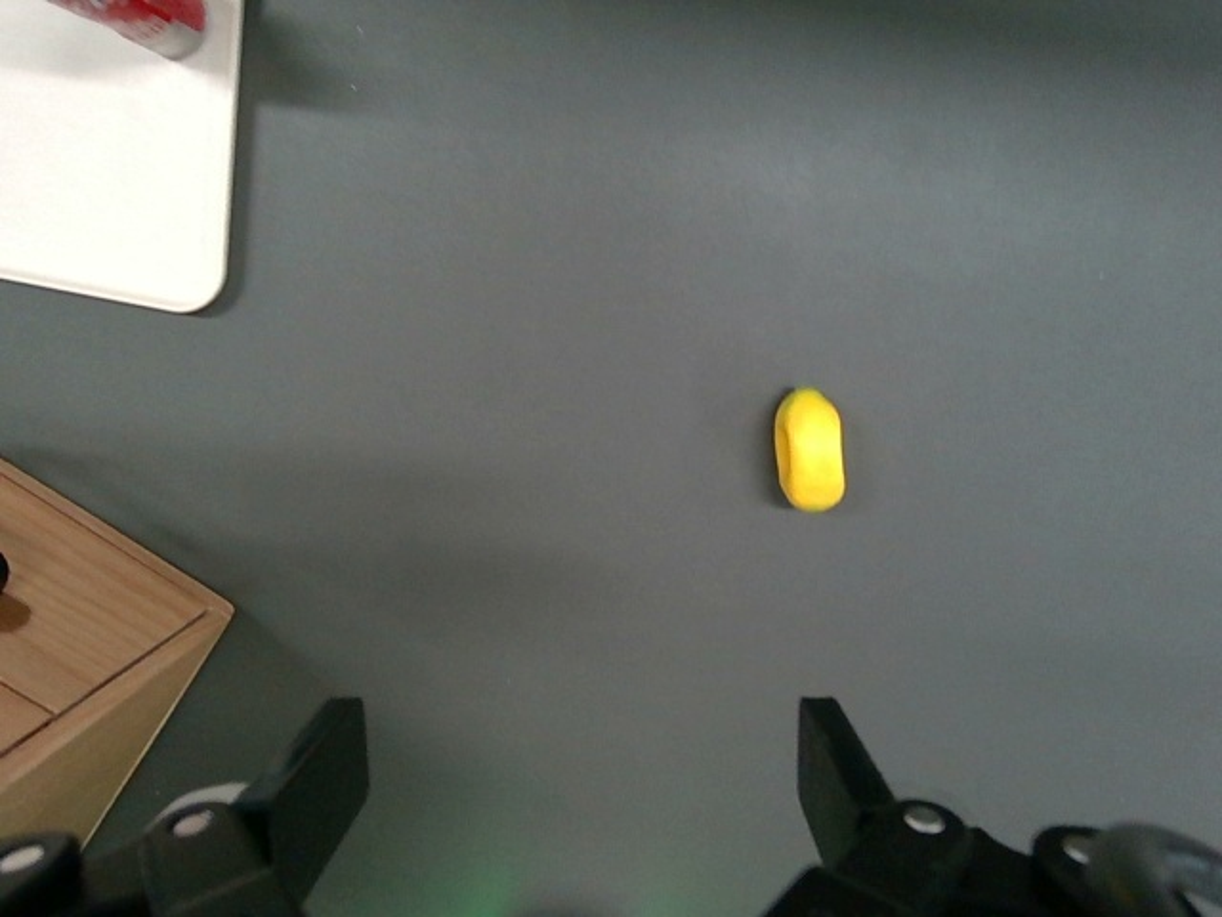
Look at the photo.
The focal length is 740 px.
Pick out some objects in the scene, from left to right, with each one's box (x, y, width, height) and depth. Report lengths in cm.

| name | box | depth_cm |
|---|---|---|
| white tray | [0, 0, 242, 313] | 48.8 |
| wooden drawer box | [0, 462, 233, 377] | 46.2 |
| yellow object | [775, 388, 71, 124] | 48.5 |

